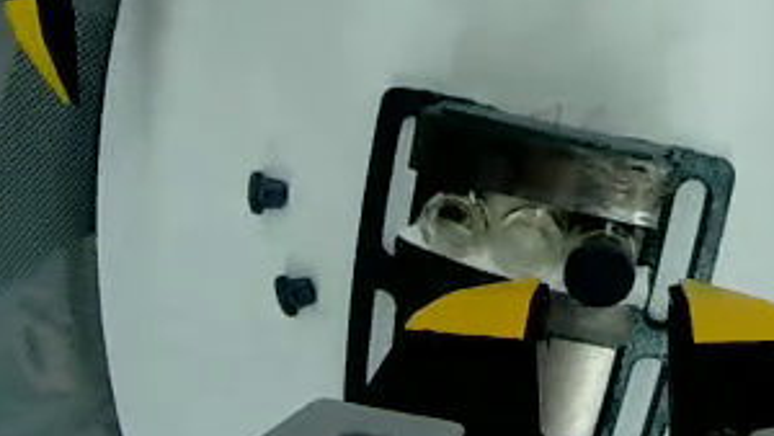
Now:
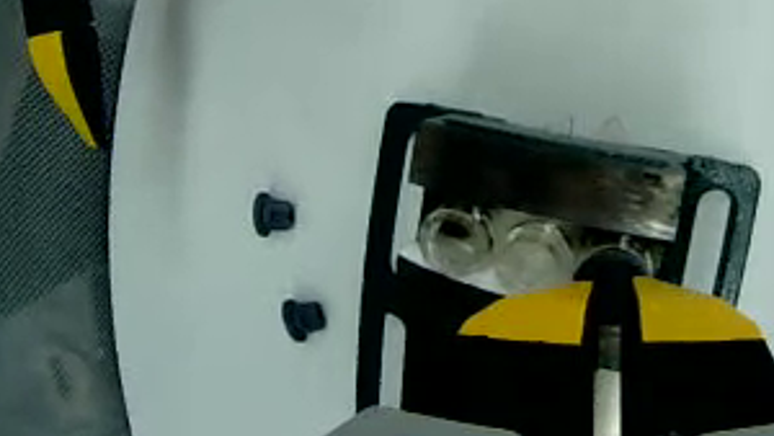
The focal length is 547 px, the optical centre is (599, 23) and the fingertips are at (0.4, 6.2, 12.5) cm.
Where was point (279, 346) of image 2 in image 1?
[270, 320]
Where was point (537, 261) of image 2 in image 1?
[531, 245]
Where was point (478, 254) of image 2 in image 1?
[475, 236]
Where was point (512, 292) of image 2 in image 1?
[508, 275]
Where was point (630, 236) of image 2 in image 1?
[615, 222]
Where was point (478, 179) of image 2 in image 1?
[475, 165]
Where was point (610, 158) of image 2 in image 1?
[597, 149]
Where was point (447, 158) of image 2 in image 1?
[445, 145]
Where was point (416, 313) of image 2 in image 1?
[406, 292]
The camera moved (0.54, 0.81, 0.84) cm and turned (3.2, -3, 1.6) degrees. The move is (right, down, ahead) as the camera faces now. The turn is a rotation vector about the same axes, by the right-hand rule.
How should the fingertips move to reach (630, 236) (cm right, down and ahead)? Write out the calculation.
Same point in image 1: (615, 222)
Lens distortion: too large to triangulate
Estimated depth ≈ 14.3 cm
Right of the camera ≈ 0.9 cm
Down from the camera ≈ 5.9 cm
Offset = (right, down, depth) − fingertips = (0.9, 5.9, 14.3) − (0.4, 6.2, 12.5) = (0.5, -0.3, 1.8) cm
If I closed now, would that point be between the fingertips? no
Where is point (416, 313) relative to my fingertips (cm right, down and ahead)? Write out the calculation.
Same point in image 1: (406, 292)
Lens distortion: noticeable, but triangulation still works here
Without the rotation = (406, 292) rotated by (-3.2, 3, -1.6) degrees = (440, 331)
Shift in x = 440 − 416 = 24 px
Pixels from centre = 440 − 599 = -159 px
Depth = (focal length × move right − pixels from centre × move ahead) / shift = (547 × 0.54 − (-159) × 0.84) / 24 = (295.38 − (-133.56)) / 24 = 428.94 / 24 = 17.9 cm
Right of the camera ≈ -7.0 cm
Down from the camera ≈ 11.0 cm
Offset = (right, down, depth) − fingertips = (-7.0, 11.0, 17.9) − (0.4, 6.2, 12.5) = (-7.4, 4.8, 5.4) cm
If I closed now, would that point be between the fingertips? no
